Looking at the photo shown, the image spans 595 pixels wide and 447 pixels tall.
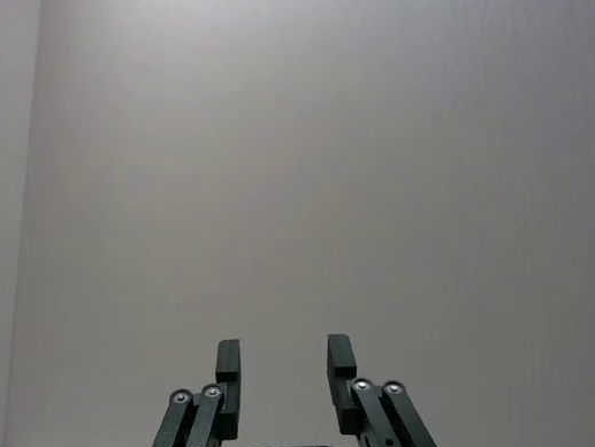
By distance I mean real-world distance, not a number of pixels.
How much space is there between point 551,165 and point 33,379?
29.78 inches

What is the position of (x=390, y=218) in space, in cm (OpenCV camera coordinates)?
(8.2, -0.5, 40.8)

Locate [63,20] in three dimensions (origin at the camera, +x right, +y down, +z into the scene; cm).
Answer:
(-37.7, -32.9, 70.4)

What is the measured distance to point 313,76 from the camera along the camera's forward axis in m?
0.460

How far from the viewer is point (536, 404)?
1.096 feet

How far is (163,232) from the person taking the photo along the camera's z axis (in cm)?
56.0

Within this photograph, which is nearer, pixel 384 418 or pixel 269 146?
pixel 384 418

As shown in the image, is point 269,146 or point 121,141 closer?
point 269,146

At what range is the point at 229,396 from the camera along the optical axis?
0.460ft

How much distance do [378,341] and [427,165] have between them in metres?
0.159

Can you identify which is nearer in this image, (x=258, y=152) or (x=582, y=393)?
(x=582, y=393)

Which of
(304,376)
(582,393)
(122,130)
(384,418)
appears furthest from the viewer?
(122,130)

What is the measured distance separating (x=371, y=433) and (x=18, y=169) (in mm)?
721

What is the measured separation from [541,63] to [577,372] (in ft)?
0.745

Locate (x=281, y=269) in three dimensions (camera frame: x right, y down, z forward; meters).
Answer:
(-0.017, 0.046, 0.465)

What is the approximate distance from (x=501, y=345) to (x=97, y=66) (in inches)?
24.97

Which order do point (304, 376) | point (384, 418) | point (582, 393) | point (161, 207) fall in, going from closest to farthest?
point (384, 418)
point (582, 393)
point (304, 376)
point (161, 207)

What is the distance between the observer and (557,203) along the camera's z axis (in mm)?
339

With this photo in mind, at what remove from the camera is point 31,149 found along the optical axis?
72.8 cm

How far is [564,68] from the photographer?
34.4 centimetres

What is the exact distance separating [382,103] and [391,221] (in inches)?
4.32

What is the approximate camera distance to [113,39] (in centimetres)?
63.7

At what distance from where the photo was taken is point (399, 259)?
400mm
